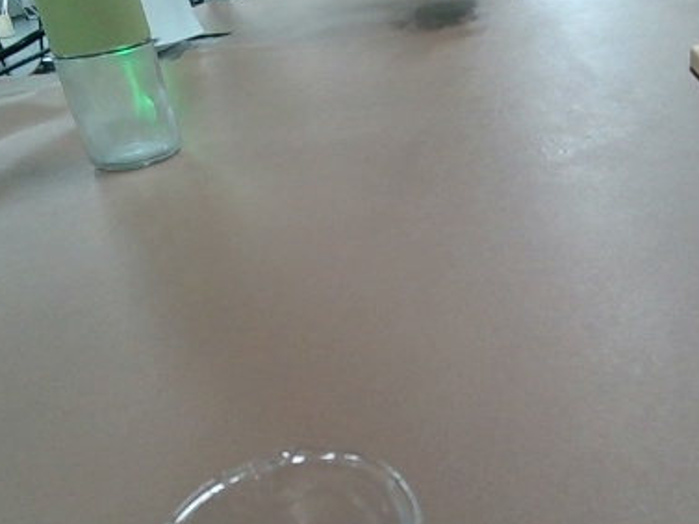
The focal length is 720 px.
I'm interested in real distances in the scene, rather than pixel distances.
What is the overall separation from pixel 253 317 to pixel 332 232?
0.09 metres

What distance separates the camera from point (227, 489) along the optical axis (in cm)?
13.9

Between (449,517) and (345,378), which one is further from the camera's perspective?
(345,378)

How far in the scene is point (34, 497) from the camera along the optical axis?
232 millimetres

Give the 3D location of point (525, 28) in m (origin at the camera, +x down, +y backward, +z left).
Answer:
(-0.271, -0.853, -0.207)

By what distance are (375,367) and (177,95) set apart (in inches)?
23.53

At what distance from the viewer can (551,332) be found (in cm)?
27.0

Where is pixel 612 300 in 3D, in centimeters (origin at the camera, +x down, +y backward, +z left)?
(1.6, -28.3, -10.7)

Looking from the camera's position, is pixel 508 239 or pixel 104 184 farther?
pixel 104 184

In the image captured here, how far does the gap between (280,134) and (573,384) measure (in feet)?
1.32

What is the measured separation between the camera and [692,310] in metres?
0.27

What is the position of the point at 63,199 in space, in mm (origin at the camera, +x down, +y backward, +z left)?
(-42, -522, 197)

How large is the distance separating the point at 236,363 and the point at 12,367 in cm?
10.2

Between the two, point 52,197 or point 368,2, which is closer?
point 52,197

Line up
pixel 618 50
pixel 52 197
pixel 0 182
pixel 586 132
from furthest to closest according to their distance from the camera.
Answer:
pixel 618 50, pixel 0 182, pixel 52 197, pixel 586 132

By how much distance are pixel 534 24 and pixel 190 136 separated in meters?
0.46

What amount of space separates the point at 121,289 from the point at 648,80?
1.444 ft

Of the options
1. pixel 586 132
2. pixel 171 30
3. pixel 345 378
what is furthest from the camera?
pixel 171 30

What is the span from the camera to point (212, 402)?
0.870 ft

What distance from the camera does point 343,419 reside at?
0.795 ft

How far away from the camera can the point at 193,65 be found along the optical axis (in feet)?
3.10

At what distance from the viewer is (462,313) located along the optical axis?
293 mm

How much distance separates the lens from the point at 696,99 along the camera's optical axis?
514 millimetres
